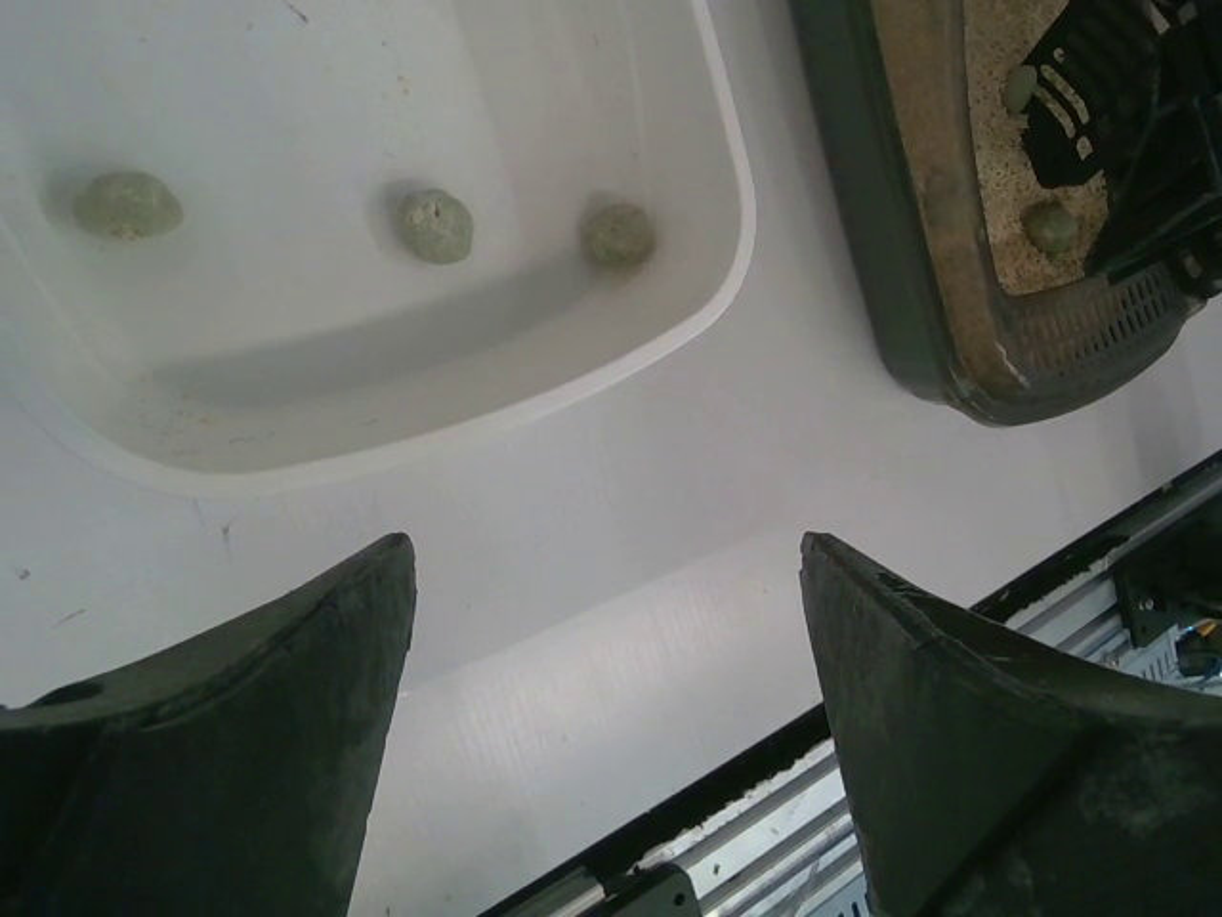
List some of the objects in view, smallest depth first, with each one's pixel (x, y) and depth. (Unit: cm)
gray clump: [117, 205]; 26.2 cm
white plastic bin: [411, 226]; 31.3 cm
gray clump: [436, 226]; 31.4 cm
gray clump: [619, 235]; 35.3 cm
gray clump: [1020, 85]; 45.8 cm
gray clump: [1051, 228]; 50.0 cm

